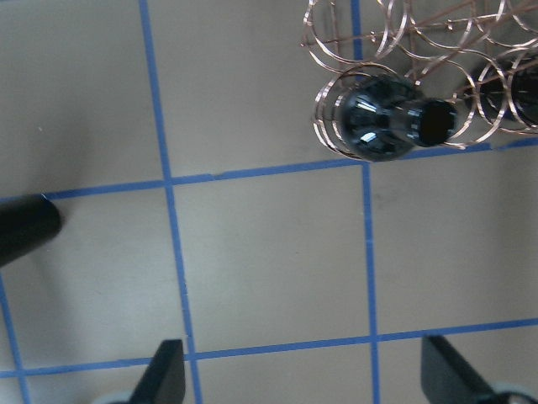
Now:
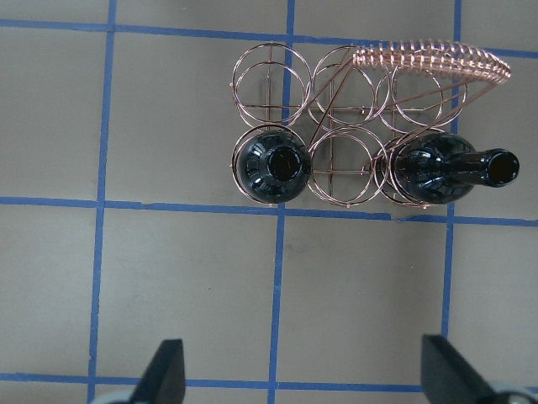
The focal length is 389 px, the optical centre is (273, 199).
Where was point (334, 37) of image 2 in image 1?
out of view
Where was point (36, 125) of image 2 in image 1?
[80, 106]
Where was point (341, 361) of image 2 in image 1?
[445, 306]
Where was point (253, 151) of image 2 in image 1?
[357, 104]
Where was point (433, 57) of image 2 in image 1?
out of view
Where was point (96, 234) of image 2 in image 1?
[169, 214]
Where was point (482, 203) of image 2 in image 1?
out of view
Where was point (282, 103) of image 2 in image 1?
[352, 33]
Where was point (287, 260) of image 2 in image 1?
[377, 211]
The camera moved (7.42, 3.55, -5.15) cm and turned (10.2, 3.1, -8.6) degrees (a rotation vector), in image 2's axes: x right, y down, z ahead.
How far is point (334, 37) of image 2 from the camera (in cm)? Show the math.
Match in image 1: out of view, so can't triangulate
Depth: about 53.4 cm
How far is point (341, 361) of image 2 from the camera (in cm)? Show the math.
Match in image 1: (445, 306)
Lens distortion: small
Without the rotation = (445, 306) rotated by (-10.2, -3.1, 8.6) degrees = (408, 407)
Shift in x = 408 - 341 = 67 px
Pixels from centre = 408 - 273 = 135 px
Depth = (focal length * move right - pixels from centre * move ahead) / shift = (389 * 7.42 - 135 * (-5.15)) / 67 = (2886.38 - (-695.25)) / 67 = 3581.63 / 67 = 53.5 cm
